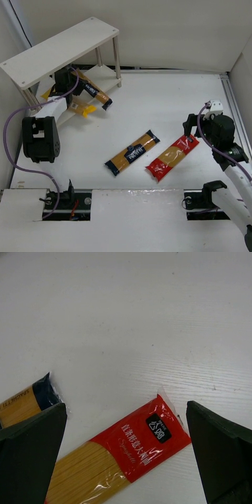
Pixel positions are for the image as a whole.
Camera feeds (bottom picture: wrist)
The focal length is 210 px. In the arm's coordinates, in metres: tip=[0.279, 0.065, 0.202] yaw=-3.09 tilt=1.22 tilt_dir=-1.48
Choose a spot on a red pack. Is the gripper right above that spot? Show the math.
Red pack: pixel (137, 446)
Going straight down, the gripper lands at: (142, 428)
Error right in the picture ≈ -0.007 m
Error up in the picture ≈ -0.024 m
Picture right, in the arm's axes = (cos(yaw), sin(yaw)) = (cos(-3.09), sin(-3.09)) = (-0.999, -0.052)
Picture up, in the arm's axes = (-sin(yaw), cos(yaw)) = (0.052, -0.999)
Move = error right * picture right + error up * picture up = -0.007 * (-0.999, -0.052) + (-0.024) * (0.052, -0.999) = (0.006, 0.024) m
New position = tip + move = (0.279, 0.065) + (0.006, 0.024) = (0.285, 0.089) m
Distance to move = sqrt(0.006^2 + 0.024^2) = 0.025 m
Lined up (within 0.02 m)? 0.025 >= 0.02, so no
